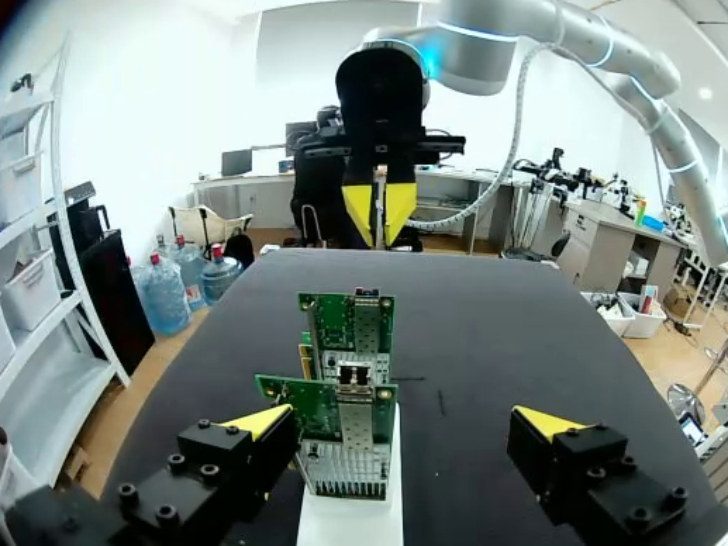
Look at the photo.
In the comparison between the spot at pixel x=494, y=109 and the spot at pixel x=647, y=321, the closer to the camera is the spot at pixel x=647, y=321.
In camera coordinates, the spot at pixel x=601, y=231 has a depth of 1.39 metres.
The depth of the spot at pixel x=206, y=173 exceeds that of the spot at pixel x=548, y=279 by 1.99 metres.
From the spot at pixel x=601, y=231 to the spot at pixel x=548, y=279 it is 1.39 metres.
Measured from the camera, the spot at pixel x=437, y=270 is 0.57 metres away.
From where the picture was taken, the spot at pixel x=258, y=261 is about 0.61 metres away.
